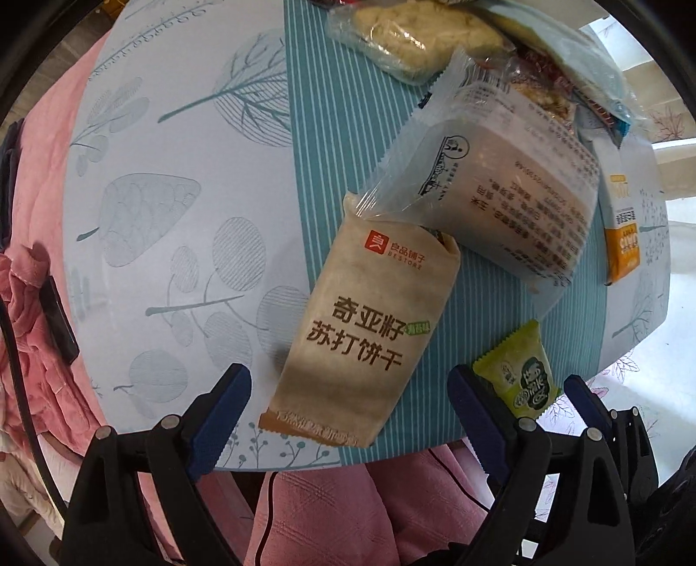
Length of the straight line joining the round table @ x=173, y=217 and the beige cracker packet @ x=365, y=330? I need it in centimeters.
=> ~11.8 cm
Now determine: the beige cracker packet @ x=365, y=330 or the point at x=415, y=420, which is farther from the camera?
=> the point at x=415, y=420
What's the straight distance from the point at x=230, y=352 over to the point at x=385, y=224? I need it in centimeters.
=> ~10.2 cm
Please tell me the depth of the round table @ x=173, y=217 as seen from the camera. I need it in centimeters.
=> ~12.0 cm
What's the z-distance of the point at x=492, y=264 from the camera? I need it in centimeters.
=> ~13.2 cm
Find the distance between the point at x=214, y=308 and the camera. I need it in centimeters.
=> ~12.8 cm
